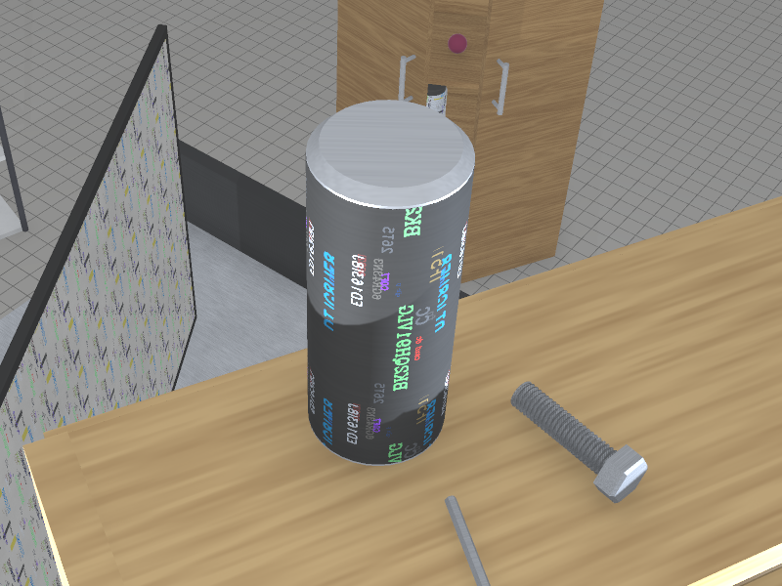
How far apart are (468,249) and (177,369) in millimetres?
1479

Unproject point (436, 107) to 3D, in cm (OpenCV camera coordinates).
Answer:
(10.3, -42.1, 264.8)

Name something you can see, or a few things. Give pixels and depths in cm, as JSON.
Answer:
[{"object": "bolt", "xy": [583, 443], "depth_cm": 43.4}]

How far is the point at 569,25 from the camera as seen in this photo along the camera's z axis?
228.8 centimetres

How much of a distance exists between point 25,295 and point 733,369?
2.315 meters

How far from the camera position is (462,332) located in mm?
490

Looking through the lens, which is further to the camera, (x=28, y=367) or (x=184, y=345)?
(x=184, y=345)

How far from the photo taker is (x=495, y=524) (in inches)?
16.60

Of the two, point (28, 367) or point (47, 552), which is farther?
point (47, 552)

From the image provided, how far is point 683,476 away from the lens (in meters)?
0.441

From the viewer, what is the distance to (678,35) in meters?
3.496

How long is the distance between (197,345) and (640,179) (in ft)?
6.056

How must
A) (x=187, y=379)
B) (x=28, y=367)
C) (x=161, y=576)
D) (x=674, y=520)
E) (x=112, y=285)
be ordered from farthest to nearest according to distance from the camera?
(x=187, y=379), (x=112, y=285), (x=28, y=367), (x=674, y=520), (x=161, y=576)

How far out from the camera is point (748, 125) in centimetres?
317.9

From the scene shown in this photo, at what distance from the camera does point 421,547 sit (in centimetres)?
41.3

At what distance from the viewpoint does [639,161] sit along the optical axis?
304.1 cm

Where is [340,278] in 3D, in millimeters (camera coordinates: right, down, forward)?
(-16, -5, 372)

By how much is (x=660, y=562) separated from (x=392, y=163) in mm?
176
